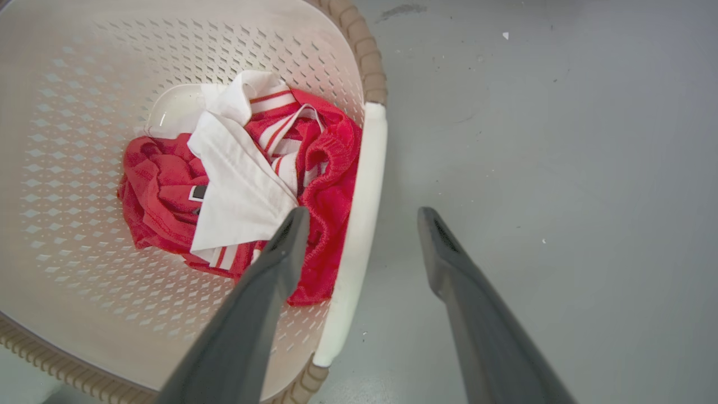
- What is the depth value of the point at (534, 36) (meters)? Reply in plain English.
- In camera coordinates, the point at (534, 36) has a depth of 0.280 m.
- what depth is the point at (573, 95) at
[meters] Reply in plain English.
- The point at (573, 95) appears at a camera distance of 0.273 m.
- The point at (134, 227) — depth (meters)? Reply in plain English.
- The point at (134, 227) sits 0.304 m from the camera.
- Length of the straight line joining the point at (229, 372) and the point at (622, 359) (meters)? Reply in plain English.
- The distance from the point at (229, 372) to the point at (622, 359) is 0.352 m.
